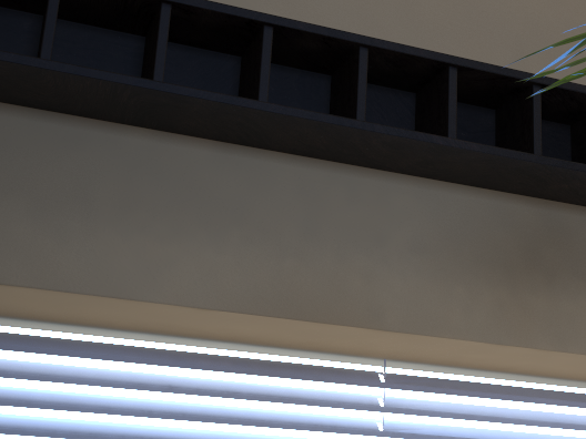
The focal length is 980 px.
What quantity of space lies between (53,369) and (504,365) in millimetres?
1108

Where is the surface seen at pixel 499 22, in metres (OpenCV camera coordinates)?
(0.52, -0.49, 2.45)

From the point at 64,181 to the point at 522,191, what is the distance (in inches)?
41.3

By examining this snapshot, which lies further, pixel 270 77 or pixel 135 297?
pixel 270 77

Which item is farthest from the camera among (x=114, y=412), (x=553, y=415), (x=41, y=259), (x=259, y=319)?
(x=553, y=415)

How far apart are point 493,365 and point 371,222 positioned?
59 cm

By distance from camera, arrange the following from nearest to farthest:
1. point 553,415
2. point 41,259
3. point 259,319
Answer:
point 41,259 → point 259,319 → point 553,415

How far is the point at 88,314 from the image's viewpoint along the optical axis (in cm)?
214

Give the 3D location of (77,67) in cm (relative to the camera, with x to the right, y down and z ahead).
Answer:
(-40, -28, 184)

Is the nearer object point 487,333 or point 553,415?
point 487,333

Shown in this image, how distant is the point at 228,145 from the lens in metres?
2.12

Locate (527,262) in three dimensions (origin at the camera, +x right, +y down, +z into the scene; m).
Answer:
(0.55, 0.10, 2.30)

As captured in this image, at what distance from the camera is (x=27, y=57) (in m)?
1.81

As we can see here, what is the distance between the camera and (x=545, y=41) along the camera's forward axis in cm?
248

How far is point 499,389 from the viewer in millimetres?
2599

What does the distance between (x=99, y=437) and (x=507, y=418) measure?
105 cm

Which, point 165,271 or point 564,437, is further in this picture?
point 564,437

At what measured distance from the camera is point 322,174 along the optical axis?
7.15 ft

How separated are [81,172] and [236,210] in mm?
330

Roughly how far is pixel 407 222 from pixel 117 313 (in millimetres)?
672

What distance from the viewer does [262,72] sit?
1972 mm

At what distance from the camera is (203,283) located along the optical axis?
2.03m

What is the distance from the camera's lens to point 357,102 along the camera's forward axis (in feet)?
6.65
